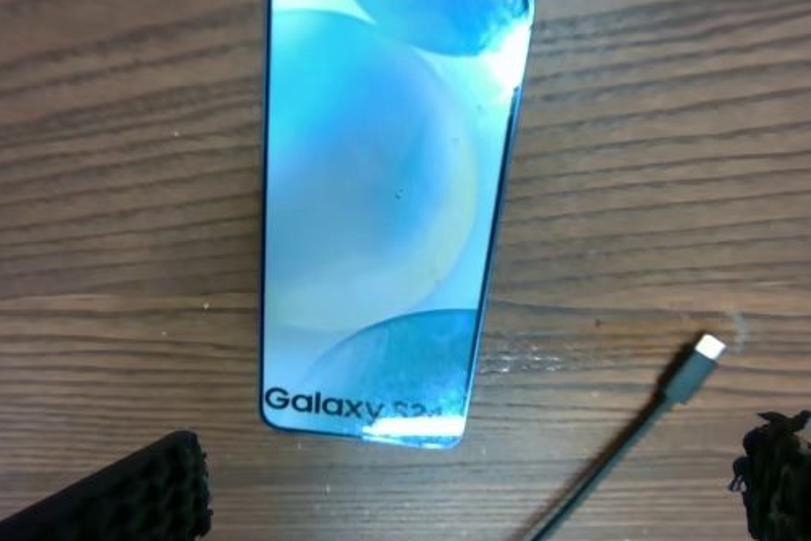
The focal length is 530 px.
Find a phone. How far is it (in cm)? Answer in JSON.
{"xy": [397, 55], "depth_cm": 15.3}
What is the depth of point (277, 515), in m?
0.217
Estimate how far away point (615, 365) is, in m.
0.198
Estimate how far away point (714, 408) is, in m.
0.206
